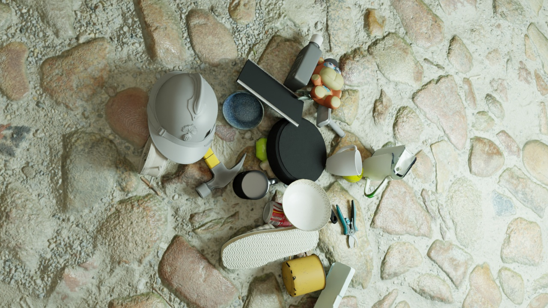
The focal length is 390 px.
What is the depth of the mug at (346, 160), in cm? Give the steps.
Endpoints: (326, 161), (362, 161)
Real size ≈ 10.5 cm
Size in the image = 362 − 326 = 36 px
Distance from the camera = focal length × real size / size in the image = 390 × 10.5 / 36 = 113.8 cm
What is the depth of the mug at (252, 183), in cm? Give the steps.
Endpoints: (232, 181), (278, 181)
Real size ≈ 12.4 cm
Size in the image = 278 − 232 = 46 px
Distance from the camera = focal length × real size / size in the image = 390 × 12.4 / 46 = 105.1 cm
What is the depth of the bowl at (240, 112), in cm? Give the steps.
Endpoints: (222, 110), (263, 110)
Real size ≈ 11.5 cm
Size in the image = 263 − 222 = 41 px
Distance from the camera = focal length × real size / size in the image = 390 × 11.5 / 41 = 109.4 cm
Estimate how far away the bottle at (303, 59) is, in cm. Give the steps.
Endpoints: (320, 34), (292, 90)
Real size ≈ 18.4 cm
Size in the image = √((320 − 292)² + (90 − 34)²) = 63 px
Distance from the camera = focal length × real size / size in the image = 390 × 18.4 / 63 = 113.9 cm
